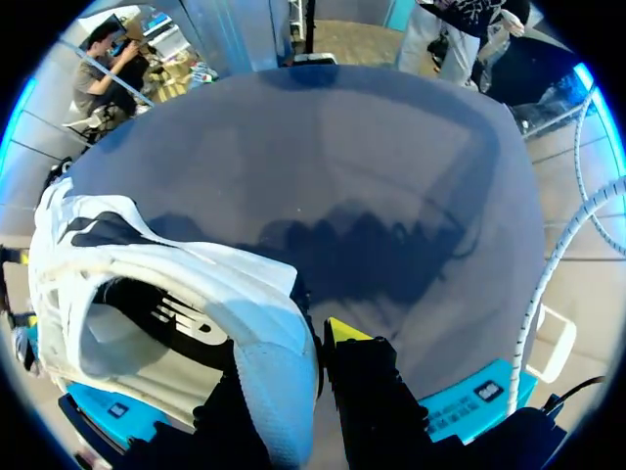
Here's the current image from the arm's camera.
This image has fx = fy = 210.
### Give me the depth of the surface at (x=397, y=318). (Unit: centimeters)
26.4 centimeters or so.

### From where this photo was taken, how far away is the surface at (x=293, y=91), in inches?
Its depth is about 10.8 inches.

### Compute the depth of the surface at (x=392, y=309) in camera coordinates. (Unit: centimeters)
About 26.5 centimeters.

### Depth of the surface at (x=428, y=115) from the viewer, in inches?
About 11.1 inches.

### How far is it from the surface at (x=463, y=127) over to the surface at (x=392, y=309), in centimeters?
Close to 37.3 centimeters.

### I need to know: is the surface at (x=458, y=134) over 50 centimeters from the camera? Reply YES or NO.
NO.

